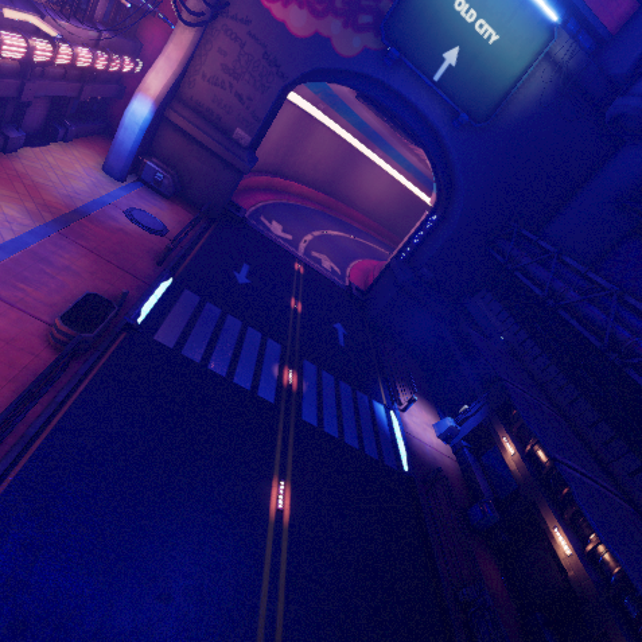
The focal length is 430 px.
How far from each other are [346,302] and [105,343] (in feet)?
68.2

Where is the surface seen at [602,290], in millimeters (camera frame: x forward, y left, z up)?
(20279, -12944, 1301)

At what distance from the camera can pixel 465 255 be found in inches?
1153

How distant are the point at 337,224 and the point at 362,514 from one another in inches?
1704

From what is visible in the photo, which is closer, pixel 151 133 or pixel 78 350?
pixel 78 350

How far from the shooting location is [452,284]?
30178 mm

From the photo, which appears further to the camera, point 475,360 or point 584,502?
point 475,360

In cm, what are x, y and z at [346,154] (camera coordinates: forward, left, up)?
(5379, -300, 1954)

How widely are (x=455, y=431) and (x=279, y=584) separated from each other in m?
14.9

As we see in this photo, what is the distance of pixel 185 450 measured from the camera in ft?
39.1

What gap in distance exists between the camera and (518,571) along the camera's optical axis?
16430 millimetres

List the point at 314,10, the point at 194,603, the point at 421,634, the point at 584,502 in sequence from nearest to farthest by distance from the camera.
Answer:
the point at 194,603, the point at 584,502, the point at 421,634, the point at 314,10

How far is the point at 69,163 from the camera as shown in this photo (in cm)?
2126

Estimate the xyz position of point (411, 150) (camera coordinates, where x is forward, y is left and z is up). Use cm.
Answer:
(5576, -1107, 2069)

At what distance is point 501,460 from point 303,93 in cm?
3124

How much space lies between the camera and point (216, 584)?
30.6 ft

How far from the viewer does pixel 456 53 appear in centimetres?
2393

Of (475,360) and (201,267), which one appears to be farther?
(475,360)

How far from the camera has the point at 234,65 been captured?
80.4ft

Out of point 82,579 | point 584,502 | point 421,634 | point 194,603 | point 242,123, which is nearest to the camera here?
point 82,579

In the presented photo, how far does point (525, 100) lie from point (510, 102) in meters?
0.80

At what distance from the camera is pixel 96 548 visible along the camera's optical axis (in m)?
8.44

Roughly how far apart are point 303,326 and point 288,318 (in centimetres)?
98
